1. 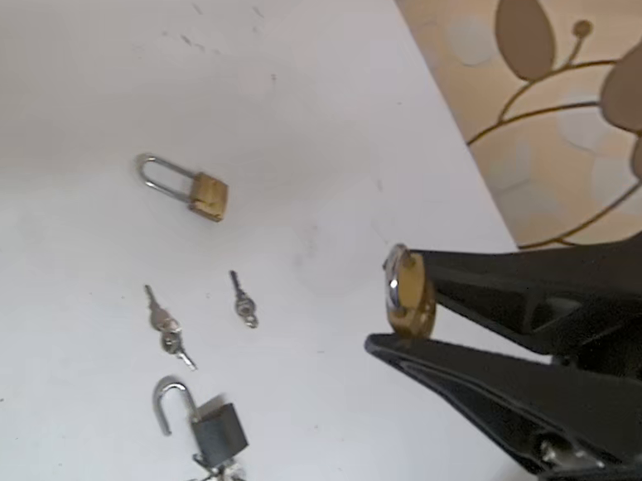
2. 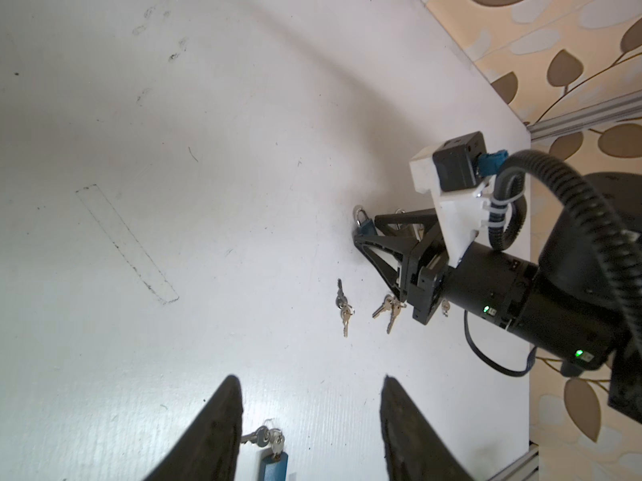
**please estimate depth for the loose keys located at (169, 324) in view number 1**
around 370 millimeters

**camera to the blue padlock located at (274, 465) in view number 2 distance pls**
around 227 millimeters

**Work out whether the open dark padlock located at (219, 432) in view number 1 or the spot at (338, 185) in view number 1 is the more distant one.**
the spot at (338, 185) in view number 1

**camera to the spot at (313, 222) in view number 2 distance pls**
around 276 millimeters

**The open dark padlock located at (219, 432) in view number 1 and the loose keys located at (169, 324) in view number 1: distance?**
around 73 millimeters

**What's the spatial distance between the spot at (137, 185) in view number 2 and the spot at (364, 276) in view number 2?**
around 235 millimeters

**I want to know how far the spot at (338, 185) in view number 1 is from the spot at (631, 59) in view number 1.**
around 332 millimeters

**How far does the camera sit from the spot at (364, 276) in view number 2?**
around 317 millimeters

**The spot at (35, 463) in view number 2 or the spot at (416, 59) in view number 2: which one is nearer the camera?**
the spot at (35, 463) in view number 2

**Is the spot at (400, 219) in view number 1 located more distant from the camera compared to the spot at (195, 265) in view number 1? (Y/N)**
Y

